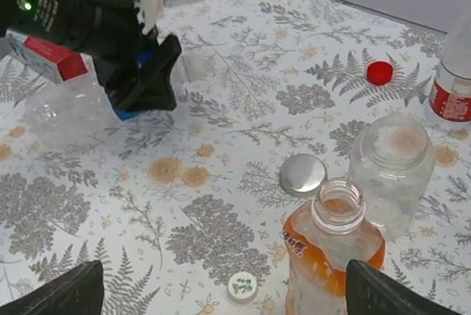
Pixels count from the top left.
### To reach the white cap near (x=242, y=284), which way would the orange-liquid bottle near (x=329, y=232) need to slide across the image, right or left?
left

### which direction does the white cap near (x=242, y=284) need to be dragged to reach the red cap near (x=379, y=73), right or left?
right

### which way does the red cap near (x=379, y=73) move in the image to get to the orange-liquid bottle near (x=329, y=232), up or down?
down

